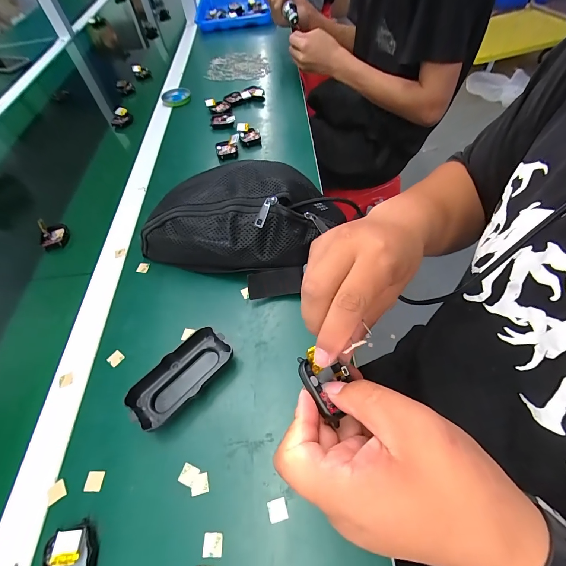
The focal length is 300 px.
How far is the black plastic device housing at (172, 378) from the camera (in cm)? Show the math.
Endpoints: (137, 419), (223, 340)
Real size ≈ 12.5 cm
Size in the image = √((223 − 137)² + (419 − 340)²) = 117 px
Distance from the camera = focal length × real size / size in the image = 300 × 12.5 / 117 = 32.1 cm
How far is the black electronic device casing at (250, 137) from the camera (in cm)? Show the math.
Endpoints: (239, 137), (261, 137)
Real size ≈ 4.3 cm
Size in the image = 261 − 239 = 22 px
Distance from the camera = focal length × real size / size in the image = 300 × 4.3 / 22 = 58.6 cm
